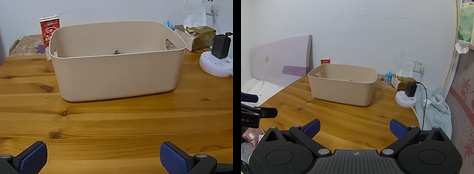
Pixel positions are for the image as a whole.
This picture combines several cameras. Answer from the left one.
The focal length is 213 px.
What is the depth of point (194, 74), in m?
0.553
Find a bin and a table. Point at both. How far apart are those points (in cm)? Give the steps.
Bin: at (119, 67), depth ≈ 40.2 cm
Table: at (110, 129), depth ≈ 39.8 cm
Difference in the image plane ≈ 11.9 cm
Depth difference = 40.2 − 39.8 = 0.4 cm
Total distance = √(difference in the image plane² + depth difference²) = √(11.9² + 0.4²) = 11.9 cm
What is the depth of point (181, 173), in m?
0.105
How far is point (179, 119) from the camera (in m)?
0.414
